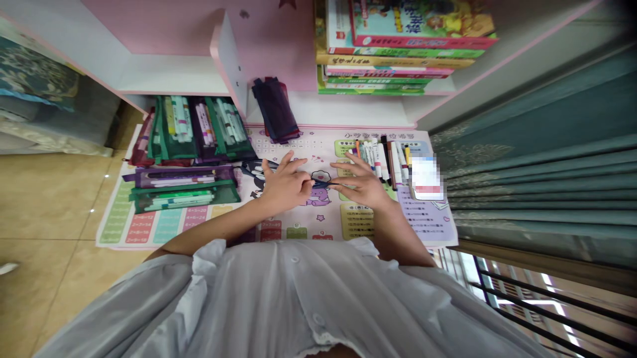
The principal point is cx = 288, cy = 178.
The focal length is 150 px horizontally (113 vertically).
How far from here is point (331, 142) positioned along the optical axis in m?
0.426

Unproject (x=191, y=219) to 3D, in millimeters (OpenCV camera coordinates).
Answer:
(-222, 126, 354)

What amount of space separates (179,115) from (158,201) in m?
0.258

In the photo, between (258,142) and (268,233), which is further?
(258,142)

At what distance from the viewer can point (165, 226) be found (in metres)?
0.347

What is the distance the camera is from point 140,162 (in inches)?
14.72

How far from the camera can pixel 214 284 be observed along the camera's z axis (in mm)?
166

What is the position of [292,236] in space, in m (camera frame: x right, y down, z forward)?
(0.010, 0.175, 0.354)

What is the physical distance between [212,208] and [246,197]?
0.086 m

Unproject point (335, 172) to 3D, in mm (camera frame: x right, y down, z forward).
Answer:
(125, -22, 402)

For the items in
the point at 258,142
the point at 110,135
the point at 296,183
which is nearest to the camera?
the point at 296,183

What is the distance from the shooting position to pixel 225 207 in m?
0.367

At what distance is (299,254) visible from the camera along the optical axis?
0.222 meters

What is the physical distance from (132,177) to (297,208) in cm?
39.9

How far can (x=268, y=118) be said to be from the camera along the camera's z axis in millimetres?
395

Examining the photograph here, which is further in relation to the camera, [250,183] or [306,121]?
[306,121]

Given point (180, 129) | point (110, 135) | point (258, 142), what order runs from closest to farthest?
point (180, 129)
point (258, 142)
point (110, 135)

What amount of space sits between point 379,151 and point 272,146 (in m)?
0.274

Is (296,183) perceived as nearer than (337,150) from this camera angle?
Yes

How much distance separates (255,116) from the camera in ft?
1.451

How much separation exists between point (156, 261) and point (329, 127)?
0.521m

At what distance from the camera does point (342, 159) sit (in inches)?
16.36

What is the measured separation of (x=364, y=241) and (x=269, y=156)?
32.0 cm
